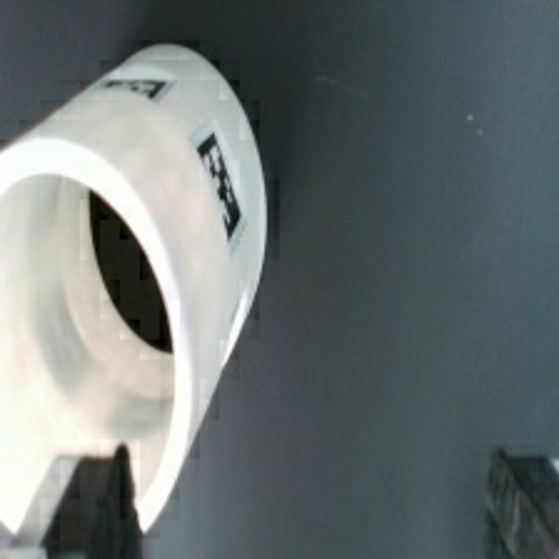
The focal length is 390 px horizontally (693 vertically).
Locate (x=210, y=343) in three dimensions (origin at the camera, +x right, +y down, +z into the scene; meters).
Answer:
(-0.021, 0.011, 0.111)

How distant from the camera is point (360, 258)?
7.62 inches

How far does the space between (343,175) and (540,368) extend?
0.117 m

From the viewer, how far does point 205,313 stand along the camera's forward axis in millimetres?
107

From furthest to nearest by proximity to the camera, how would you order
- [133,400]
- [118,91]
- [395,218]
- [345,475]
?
[345,475] > [395,218] > [133,400] > [118,91]

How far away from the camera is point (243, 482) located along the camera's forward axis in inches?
8.33

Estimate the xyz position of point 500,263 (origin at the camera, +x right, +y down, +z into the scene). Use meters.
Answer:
(0.106, -0.003, 0.194)

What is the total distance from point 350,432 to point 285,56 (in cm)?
11.2

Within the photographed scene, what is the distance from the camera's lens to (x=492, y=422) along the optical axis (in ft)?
0.678

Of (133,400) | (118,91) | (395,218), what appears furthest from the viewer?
(395,218)

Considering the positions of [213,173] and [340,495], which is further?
[340,495]

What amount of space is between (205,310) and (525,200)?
0.162m

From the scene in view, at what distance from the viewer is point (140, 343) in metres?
0.194

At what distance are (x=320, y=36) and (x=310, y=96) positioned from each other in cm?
1.5

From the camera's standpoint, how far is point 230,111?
0.165 meters

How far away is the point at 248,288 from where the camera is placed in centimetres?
16.5

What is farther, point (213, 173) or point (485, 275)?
point (485, 275)

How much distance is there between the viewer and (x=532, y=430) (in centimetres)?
20.7

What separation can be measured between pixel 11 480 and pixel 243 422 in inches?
4.28

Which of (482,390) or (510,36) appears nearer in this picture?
(510,36)

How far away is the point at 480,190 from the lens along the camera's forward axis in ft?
0.619

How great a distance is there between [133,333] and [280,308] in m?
0.073

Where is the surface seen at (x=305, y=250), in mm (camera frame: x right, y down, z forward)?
(11, -7, 193)
